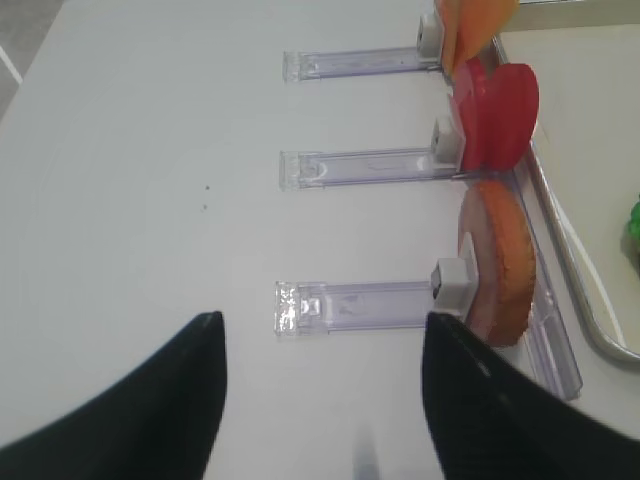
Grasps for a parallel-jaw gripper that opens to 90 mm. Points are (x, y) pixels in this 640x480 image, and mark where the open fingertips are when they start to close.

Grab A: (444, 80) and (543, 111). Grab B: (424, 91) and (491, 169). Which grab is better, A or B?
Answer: A

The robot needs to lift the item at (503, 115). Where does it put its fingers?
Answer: [[453, 74], [530, 147]]

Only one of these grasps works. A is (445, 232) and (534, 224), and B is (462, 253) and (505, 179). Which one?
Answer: A

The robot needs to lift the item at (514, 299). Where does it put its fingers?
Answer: [[432, 238], [547, 223]]

